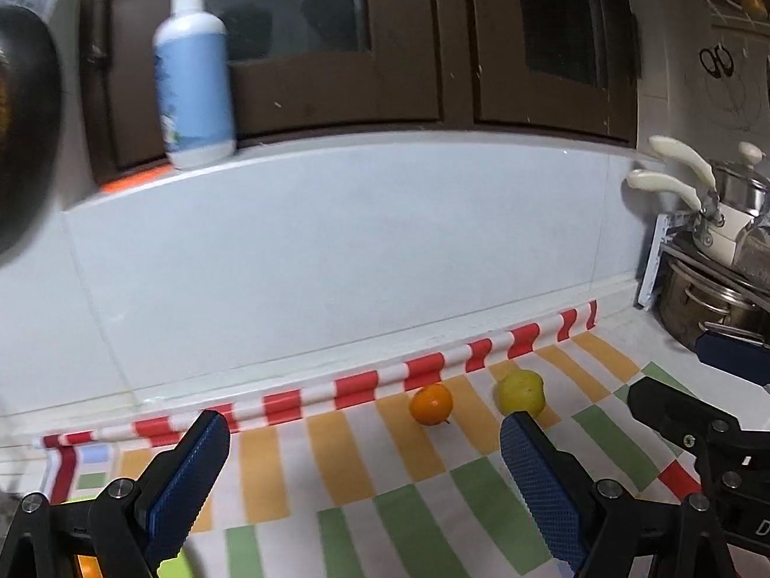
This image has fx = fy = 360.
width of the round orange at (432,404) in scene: 1.7 inches.
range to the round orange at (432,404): 12.6 inches.
